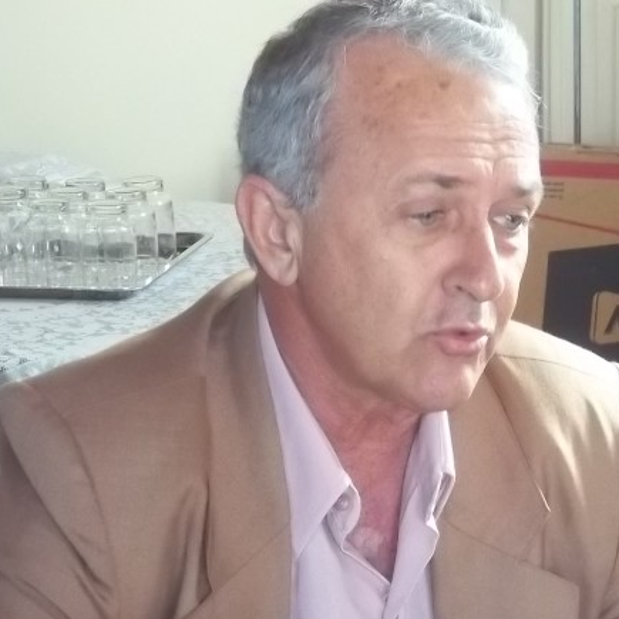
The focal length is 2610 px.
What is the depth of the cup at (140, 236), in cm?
365.8
